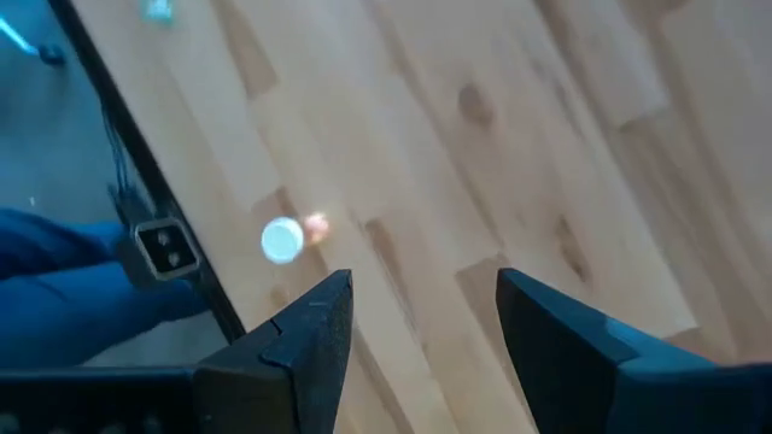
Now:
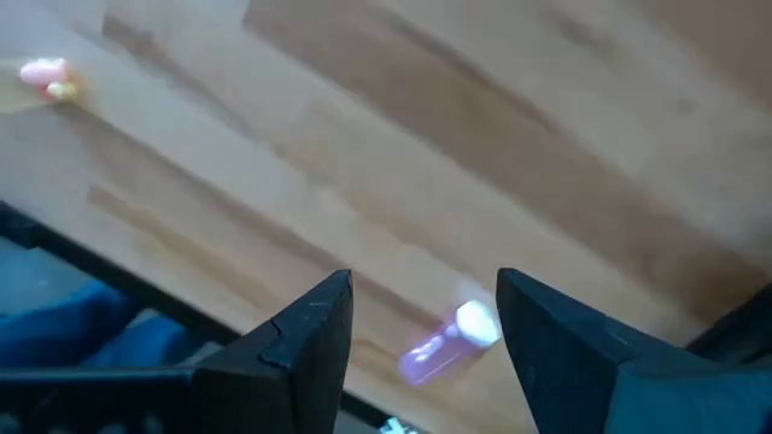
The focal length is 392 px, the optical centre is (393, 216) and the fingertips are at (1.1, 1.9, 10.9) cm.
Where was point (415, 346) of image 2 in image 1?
out of view
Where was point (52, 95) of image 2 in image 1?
[312, 240]
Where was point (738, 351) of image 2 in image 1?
out of view
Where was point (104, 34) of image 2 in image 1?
[364, 224]
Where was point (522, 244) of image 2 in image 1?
out of view
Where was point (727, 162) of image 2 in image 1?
out of view
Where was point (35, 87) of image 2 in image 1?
[307, 231]
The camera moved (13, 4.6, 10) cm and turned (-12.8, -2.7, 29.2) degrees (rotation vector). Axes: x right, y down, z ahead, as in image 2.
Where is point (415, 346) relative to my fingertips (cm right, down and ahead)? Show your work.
In image 1: out of view, so can't triangulate
Estimated depth ≈ 26.1 cm
Right of the camera = (x − centre x) × depth ÷ focal length = (415 − 393) × 26.1 ÷ 392 = 1.5 cm
Down from the camera = (y − centre y) × depth ÷ focal length = (346 − 216) × 26.1 ÷ 392 = 8.7 cm
Offset = (right, down, depth) − fingertips = (1.5, 8.7, 26.1) − (1.1, 1.9, 10.9) = (0.4, 6.8, 15.2) cm
Would closing now pinch that exact spot? no
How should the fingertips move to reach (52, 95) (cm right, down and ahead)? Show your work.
In image 1: (312, 240)
Lens distortion: small
With the camera's turn undone = (312, 240) rotated by (12.8, 2.7, -29.2) degrees = (330, 188)
Shift in x = 330 − 52 = 278 px
Pixels from centre = 330 − 393 = -63 px
Depth = (focal length × move right − pixels from centre × move ahead) ÷ shift = (392 × 13 − (-63) × 10) ÷ 278 = (5096 − (-630)) ÷ 278 = 5726 ÷ 278 = 20.6 cm
Right of the camera ≈ -18.2 cm
Down from the camera ≈ -6.5 cm
Offset = (right, down, depth) − fingertips = (-18.2, -6.5, 20.6) − (1.1, 1.9, 10.9) = (-19.3, -8.4, 9.7) cm
Would closing now pinch that exact spot? no
